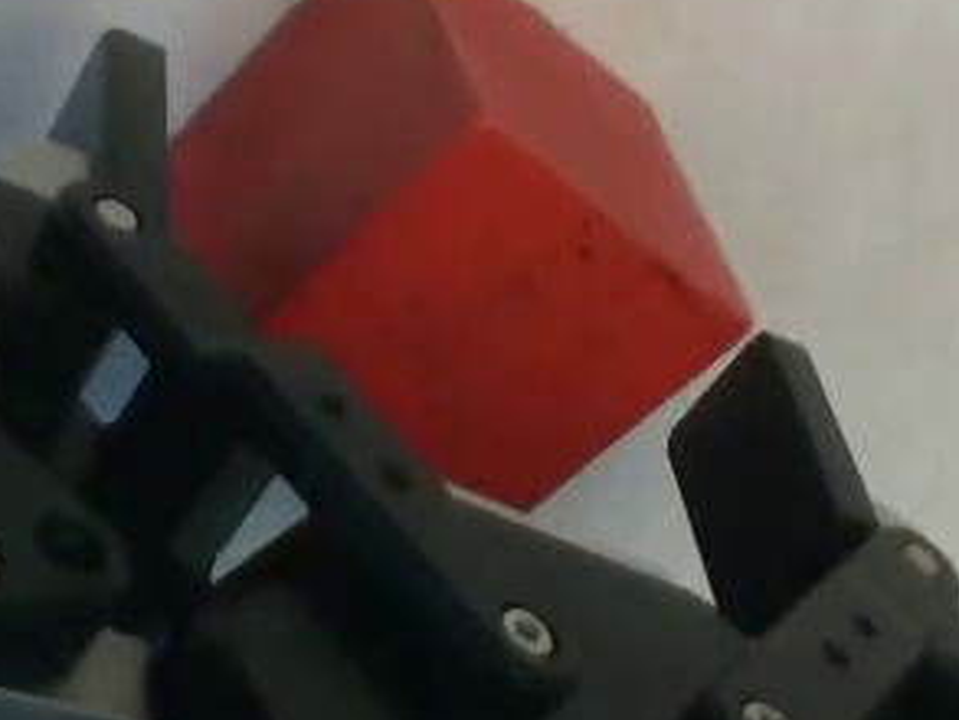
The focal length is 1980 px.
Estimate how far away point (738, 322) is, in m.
0.227
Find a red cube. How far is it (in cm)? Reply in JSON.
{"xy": [427, 188], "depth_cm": 21.0}
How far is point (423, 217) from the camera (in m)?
0.213
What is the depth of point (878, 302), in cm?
29.6
